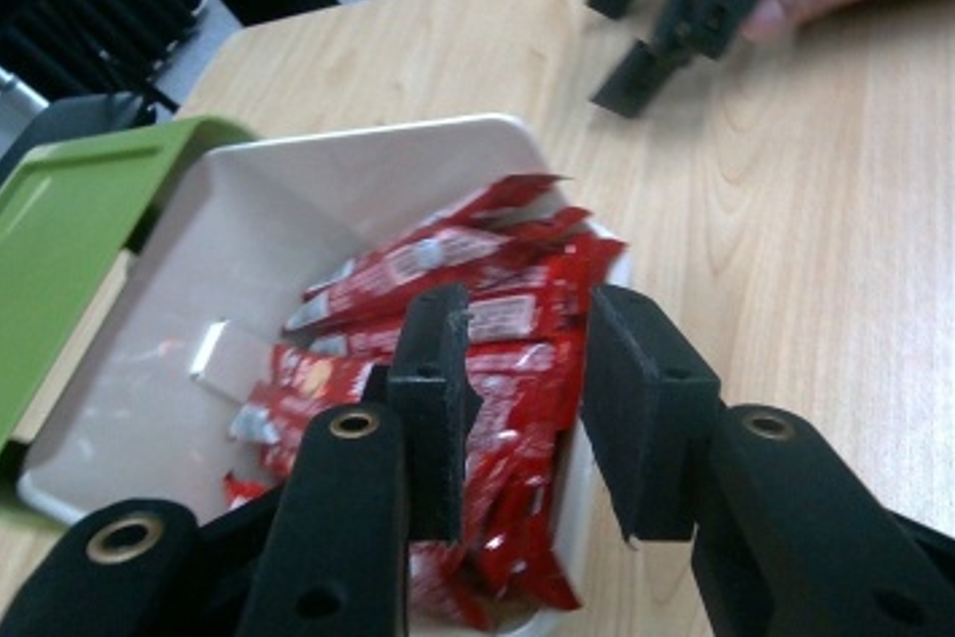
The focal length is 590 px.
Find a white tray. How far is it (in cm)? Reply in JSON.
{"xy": [238, 235], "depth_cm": 23.6}
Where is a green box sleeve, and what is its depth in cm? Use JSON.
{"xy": [9, 315], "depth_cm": 20.5}
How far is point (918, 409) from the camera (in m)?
0.187
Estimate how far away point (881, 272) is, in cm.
21.2
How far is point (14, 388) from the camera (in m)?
0.179
